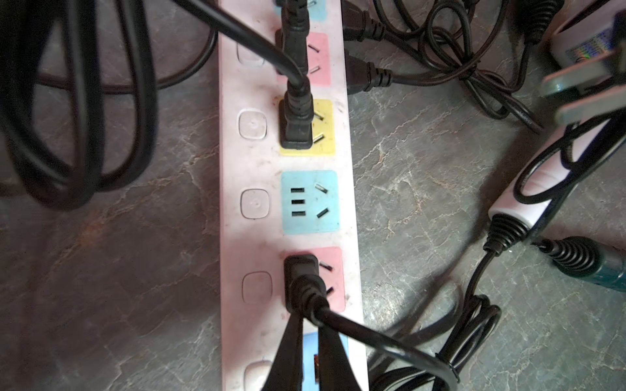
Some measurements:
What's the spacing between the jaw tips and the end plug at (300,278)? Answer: 0.017 m
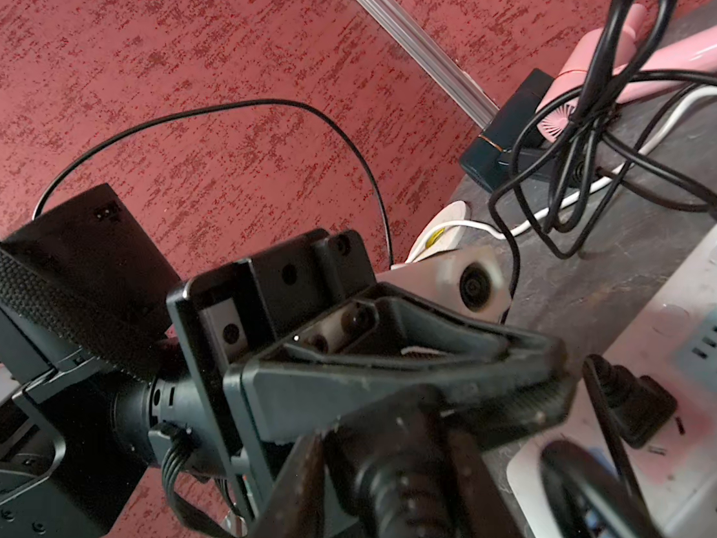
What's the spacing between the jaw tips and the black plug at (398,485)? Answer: 0.021 m
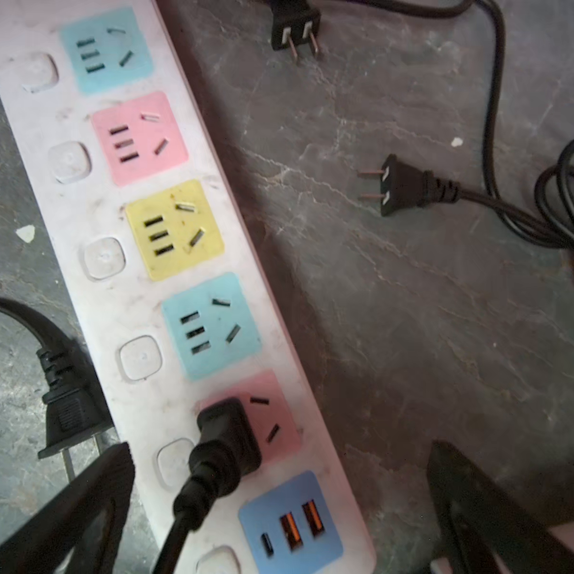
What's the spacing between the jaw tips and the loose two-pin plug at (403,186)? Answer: 0.136 m
